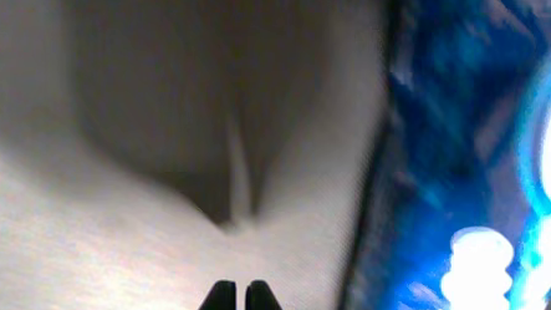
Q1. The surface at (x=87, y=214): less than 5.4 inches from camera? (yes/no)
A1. Yes.

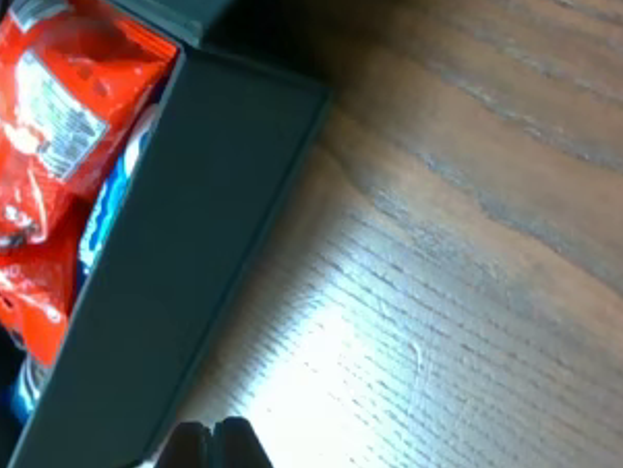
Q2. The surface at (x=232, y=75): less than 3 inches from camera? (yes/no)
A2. No.

